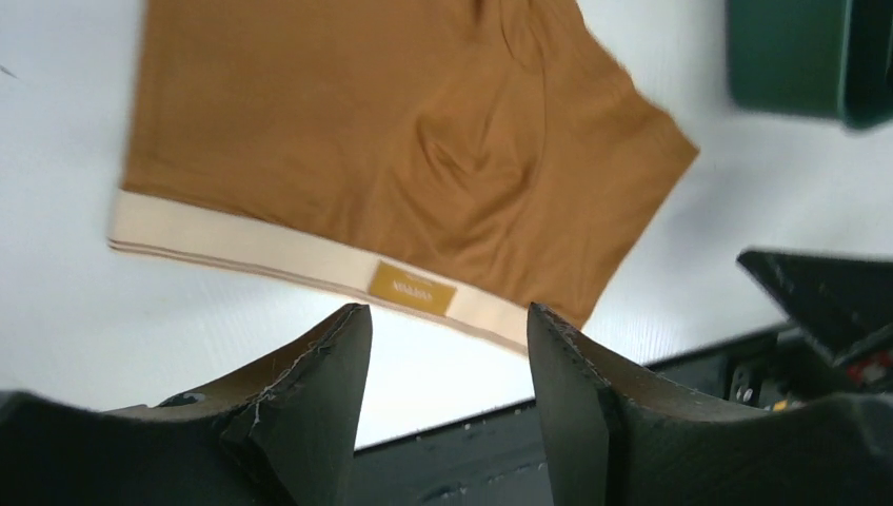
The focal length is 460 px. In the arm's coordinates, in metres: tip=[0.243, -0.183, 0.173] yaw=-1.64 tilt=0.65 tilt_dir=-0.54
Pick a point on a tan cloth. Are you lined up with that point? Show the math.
Tan cloth: pixel (425, 136)
Going straight down, the gripper lands at: (369, 213)
Gap right in the image: about 0.036 m
Gap up in the image: about 0.047 m
Image right, in the arm's axes = (cos(yaw), sin(yaw)) = (cos(-1.64), sin(-1.64)) = (-0.069, -0.998)
Image up, in the arm's axes = (-sin(yaw), cos(yaw)) = (0.998, -0.069)
Move = gap right * image right + gap up * image up = 0.036 * (-0.069, -0.998) + 0.047 * (0.998, -0.069) = (0.044, -0.039) m
Goal = tip + move = (0.243, -0.183) + (0.044, -0.039) = (0.287, -0.222) m
Length of the move = sqrt(0.044^2 + (-0.039)^2) = 0.059 m
Lined up (within 0.02 m)? 0.059 >= 0.02, so no
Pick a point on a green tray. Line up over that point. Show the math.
Green tray: pixel (810, 46)
Going straight down, the gripper lands at: (369, 213)
Gap right in the image: about 0.259 m
Gap up in the image: about 0.099 m
Image right, in the arm's axes = (cos(yaw), sin(yaw)) = (cos(-1.64), sin(-1.64)) = (-0.069, -0.998)
Image up, in the arm's axes = (-sin(yaw), cos(yaw)) = (0.998, -0.069)
Move = gap right * image right + gap up * image up = 0.259 * (-0.069, -0.998) + 0.099 * (0.998, -0.069) = (0.081, -0.265) m
Goal = tip + move = (0.243, -0.183) + (0.081, -0.265) = (0.324, -0.448) m
Length of the move = sqrt(0.081^2 + (-0.265)^2) = 0.277 m
Lined up to begin with (within 0.02 m)? 0.277 >= 0.02, so no
